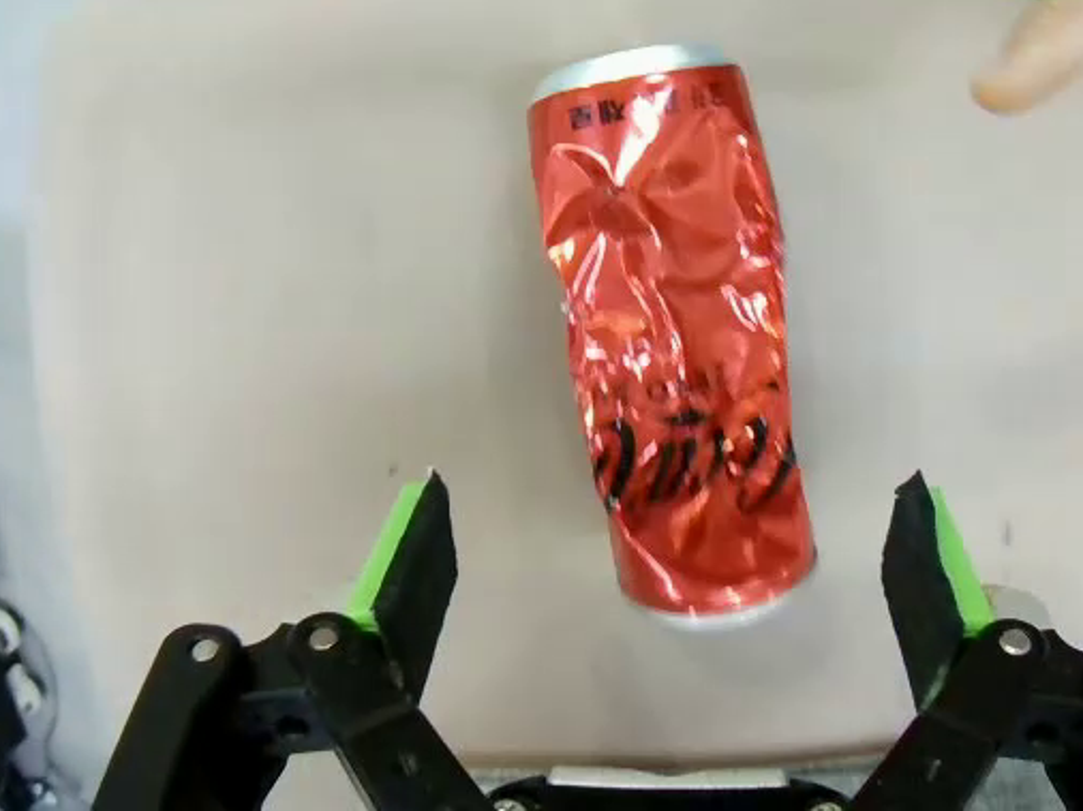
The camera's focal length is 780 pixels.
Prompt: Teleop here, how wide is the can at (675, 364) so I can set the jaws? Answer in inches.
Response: I'd put it at 2.0in.

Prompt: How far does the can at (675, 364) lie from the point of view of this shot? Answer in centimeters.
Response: I'd say 16.9cm.

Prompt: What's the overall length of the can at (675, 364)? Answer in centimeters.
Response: 12.7cm, roughly.

